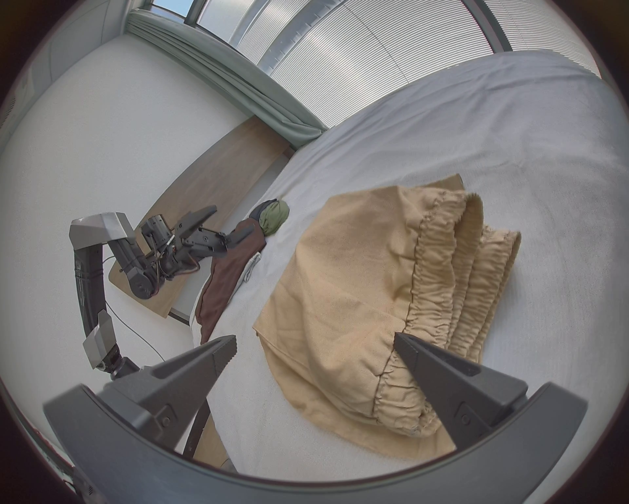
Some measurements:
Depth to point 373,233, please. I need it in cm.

16.2 centimeters

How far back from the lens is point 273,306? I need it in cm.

20.8 centimeters

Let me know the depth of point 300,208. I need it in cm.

43.7 centimeters

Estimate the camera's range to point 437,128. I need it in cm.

22.3 centimeters

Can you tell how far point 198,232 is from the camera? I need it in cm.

25.0 centimeters

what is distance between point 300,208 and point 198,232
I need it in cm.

25.9 centimeters

